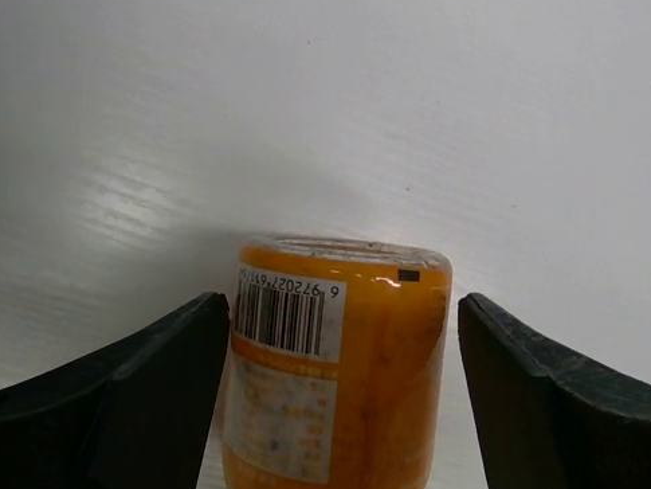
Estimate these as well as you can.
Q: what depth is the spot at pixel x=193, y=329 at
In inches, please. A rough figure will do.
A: roughly 5 in
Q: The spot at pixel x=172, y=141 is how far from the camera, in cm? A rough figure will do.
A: roughly 18 cm
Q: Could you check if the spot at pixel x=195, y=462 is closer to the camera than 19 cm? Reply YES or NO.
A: YES
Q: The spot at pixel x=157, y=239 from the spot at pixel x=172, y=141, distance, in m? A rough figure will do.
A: roughly 0.03 m
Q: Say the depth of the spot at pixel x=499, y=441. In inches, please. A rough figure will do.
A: roughly 4 in
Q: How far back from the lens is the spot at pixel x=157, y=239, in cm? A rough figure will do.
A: roughly 18 cm
